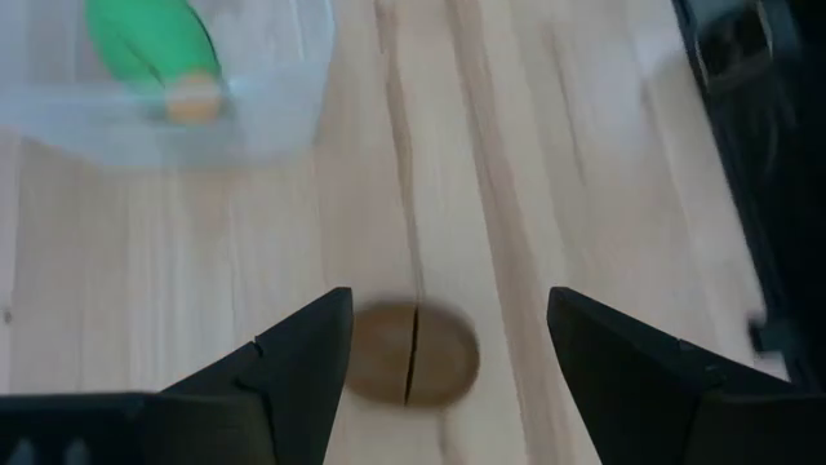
[request] how far left right up down to get on the kiwi seen at column 414, row 354
No need to be exact. Spell it out.
[reply] Eleven millimetres to the left, fifty-three millimetres down
[request] How much reach is still needed along the approach axis to get level with the kiwi seen at column 414, row 354? No need to be exact. Spell it out.
[reply] Fifty-five millimetres
